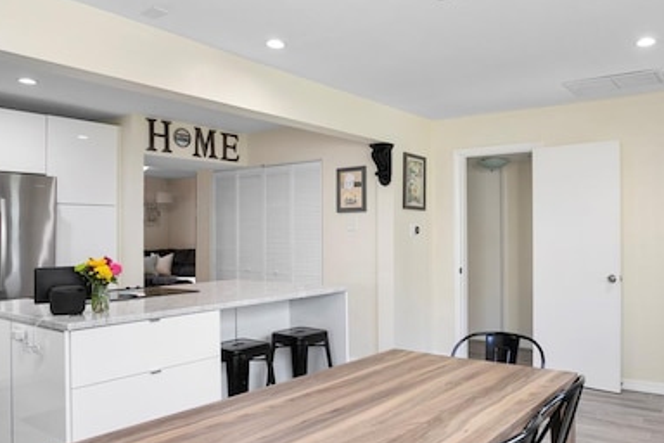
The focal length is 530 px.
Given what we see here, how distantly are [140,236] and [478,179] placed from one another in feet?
12.3

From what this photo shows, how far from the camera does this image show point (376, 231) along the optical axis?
5011 mm

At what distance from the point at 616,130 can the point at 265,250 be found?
3.80 meters

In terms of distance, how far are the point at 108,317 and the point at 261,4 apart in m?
1.67

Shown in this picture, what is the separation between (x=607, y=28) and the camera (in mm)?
2751

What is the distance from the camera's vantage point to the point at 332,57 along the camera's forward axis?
3494mm

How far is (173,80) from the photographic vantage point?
10.5 feet

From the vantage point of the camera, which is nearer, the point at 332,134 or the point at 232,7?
the point at 232,7

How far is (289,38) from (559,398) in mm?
2477

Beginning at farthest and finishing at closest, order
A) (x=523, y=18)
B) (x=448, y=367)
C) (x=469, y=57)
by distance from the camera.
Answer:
(x=469, y=57), (x=523, y=18), (x=448, y=367)

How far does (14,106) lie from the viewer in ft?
17.4

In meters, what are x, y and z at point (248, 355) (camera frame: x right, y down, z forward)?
(-0.51, 0.86, 3.55)

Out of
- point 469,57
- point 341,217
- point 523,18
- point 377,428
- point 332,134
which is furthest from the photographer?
point 341,217

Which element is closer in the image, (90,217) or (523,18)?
(523,18)

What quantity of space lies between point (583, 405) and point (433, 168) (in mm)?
2618

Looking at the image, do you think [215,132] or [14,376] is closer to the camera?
[14,376]

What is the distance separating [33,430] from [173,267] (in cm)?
527

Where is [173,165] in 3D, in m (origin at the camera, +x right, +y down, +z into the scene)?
(-1.75, -0.64, 6.49)

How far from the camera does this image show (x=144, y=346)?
9.09ft

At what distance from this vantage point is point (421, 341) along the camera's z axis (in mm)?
5151

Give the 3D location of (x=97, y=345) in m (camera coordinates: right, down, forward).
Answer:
(-1.03, 0.56, 2.60)

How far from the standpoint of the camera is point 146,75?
307 centimetres

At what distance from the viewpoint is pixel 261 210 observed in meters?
6.19
